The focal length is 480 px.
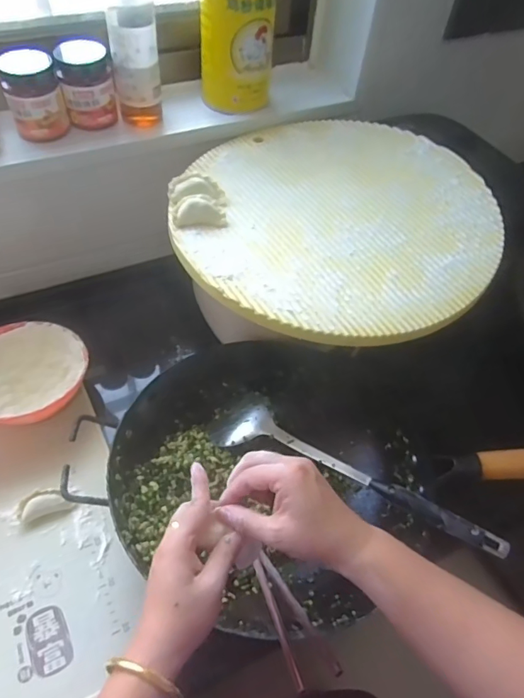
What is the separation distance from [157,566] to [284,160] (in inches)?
21.95

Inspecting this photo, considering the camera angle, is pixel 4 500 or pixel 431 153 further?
pixel 431 153

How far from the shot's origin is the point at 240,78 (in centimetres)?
68.1

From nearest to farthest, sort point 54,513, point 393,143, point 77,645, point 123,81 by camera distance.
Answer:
point 77,645, point 54,513, point 123,81, point 393,143

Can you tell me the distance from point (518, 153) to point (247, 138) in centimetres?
73.2

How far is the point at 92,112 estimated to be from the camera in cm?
64.8

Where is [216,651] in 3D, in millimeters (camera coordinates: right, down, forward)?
(-46, 308, 468)

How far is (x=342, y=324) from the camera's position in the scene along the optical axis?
0.506 metres

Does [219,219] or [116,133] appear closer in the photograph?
[219,219]

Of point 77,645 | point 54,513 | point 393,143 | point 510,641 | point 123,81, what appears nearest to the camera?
point 510,641

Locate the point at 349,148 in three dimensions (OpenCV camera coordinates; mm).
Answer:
(122, -281, 704)

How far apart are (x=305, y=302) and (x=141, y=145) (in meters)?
0.370

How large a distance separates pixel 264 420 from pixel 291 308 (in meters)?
0.146

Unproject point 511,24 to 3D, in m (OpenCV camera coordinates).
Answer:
(0.393, -0.511, 0.815)

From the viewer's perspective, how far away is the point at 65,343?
658mm

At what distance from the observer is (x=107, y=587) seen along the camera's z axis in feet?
1.655

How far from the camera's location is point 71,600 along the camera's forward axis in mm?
492

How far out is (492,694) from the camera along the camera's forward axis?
0.305 metres

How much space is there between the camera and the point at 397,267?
0.564 meters

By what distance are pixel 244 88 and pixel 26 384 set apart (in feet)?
1.678

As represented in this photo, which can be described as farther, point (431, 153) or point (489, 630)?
point (431, 153)

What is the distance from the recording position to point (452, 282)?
55.1cm

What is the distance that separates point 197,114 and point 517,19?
21.07 inches
